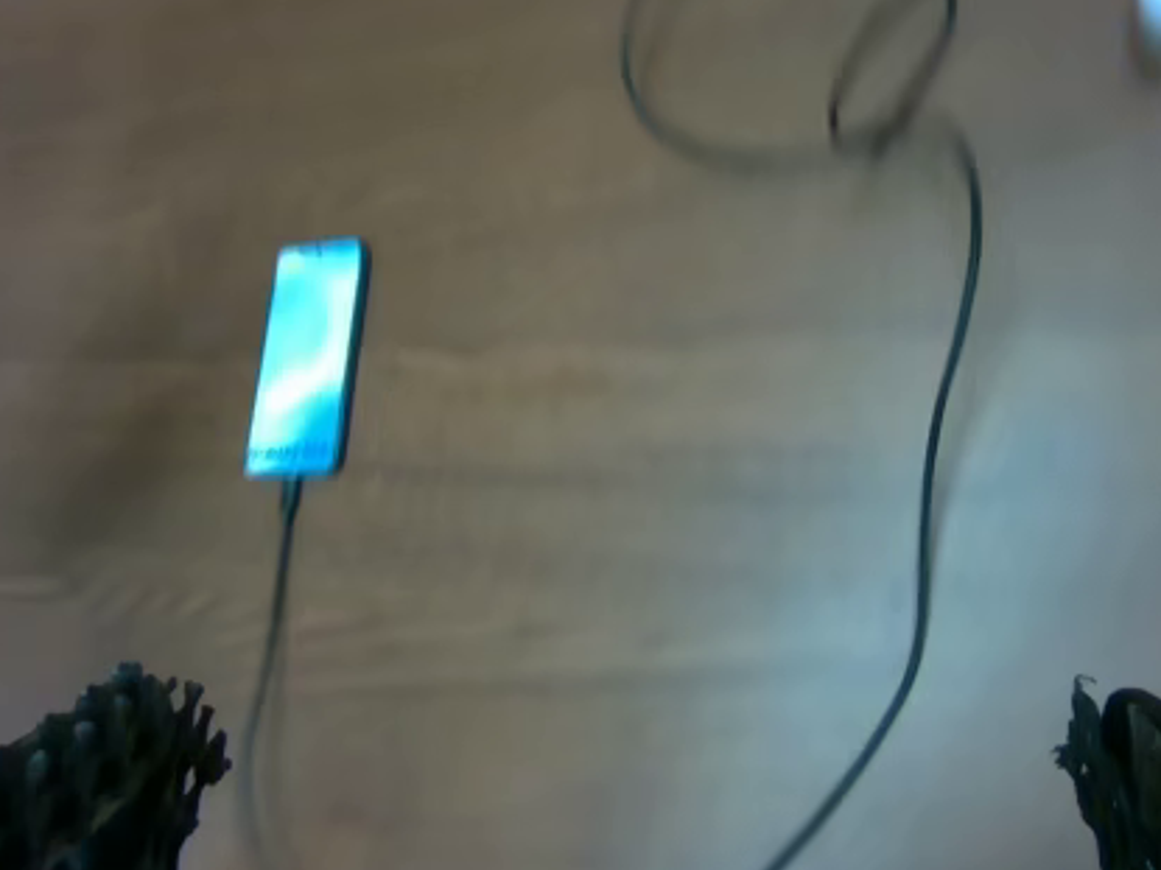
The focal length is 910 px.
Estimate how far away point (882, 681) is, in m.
0.44
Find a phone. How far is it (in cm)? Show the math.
Location: (300, 404)
Endpoints: (292, 477), (325, 241)
Span in pixels = sqrt((325 - 292)^2 + (477 - 241)^2) = 238 px
True span: about 16.3 cm
Distance = focal length * true span / span in pixels = 910 * 16.3 / 238 = 62.3 cm
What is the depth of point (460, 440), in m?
0.55
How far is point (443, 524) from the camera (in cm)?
54.3
